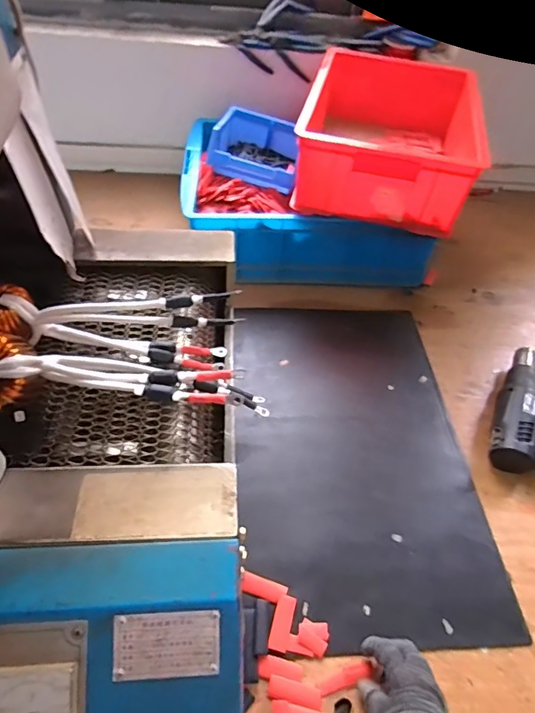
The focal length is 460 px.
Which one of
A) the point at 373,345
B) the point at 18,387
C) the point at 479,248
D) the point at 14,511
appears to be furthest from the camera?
the point at 479,248

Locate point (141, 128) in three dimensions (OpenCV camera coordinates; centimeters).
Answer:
(-29.9, -54.2, 108.2)

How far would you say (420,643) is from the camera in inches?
22.00

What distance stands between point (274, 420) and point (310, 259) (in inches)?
13.44

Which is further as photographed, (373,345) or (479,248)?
(479,248)

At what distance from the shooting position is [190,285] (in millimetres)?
643

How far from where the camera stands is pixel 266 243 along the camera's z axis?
2.801 ft

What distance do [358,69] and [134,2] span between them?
1.618 ft

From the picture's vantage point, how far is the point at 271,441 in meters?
0.71

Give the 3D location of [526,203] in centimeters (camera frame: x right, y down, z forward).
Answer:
(65.6, -38.7, 115.5)

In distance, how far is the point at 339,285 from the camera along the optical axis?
3.116 feet

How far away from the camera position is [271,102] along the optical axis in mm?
1043

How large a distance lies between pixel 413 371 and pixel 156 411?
19.48 inches

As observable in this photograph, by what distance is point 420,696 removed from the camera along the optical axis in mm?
447

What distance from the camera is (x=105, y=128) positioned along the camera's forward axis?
1070mm

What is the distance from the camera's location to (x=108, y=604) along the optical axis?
0.36 metres

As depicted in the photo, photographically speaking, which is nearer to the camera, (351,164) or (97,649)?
(97,649)

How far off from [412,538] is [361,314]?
0.42m

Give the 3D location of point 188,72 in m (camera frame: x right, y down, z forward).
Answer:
(-0.175, -0.633, 1.017)

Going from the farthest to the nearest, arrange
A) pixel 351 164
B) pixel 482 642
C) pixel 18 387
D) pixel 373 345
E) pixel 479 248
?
pixel 479 248 > pixel 373 345 > pixel 351 164 > pixel 482 642 > pixel 18 387

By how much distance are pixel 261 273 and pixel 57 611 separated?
68.7 centimetres

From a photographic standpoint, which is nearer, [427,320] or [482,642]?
[482,642]

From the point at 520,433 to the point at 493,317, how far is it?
1.020ft
